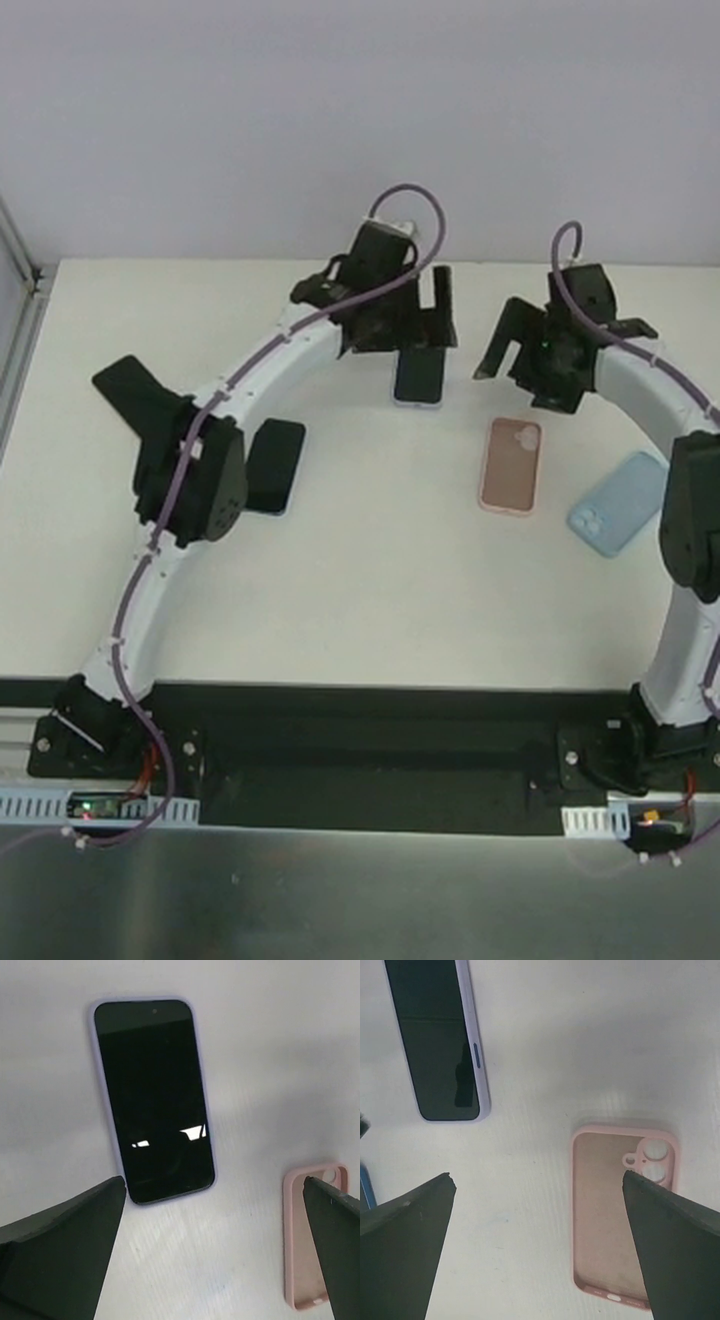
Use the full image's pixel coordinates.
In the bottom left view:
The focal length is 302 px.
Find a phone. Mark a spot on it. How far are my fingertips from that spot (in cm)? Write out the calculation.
Where the fingertips would meet: at (214, 1183), depth ~ 14.9 cm
Phone: at (154, 1098), depth ~ 22.1 cm
Forward = object depth - fingertip depth = 22.1 - 14.9 = 7.2 cm
Right of the fingertips ~ -4.5 cm
Down from the fingertips ~ -5.4 cm
Distance = sqrt(forward**2 + right**2 + down**2) = sqrt(7.2**2 + (-4.5)**2 + (-5.4)**2) = 10.1 cm
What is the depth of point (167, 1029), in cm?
21.7
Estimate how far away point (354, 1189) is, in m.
0.331
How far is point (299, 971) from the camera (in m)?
0.267
